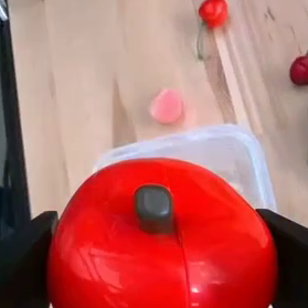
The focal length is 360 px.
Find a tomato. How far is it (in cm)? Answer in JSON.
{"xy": [161, 259], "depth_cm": 7.6}
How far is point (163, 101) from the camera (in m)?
0.318
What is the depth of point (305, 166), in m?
0.283
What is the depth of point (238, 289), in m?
0.077
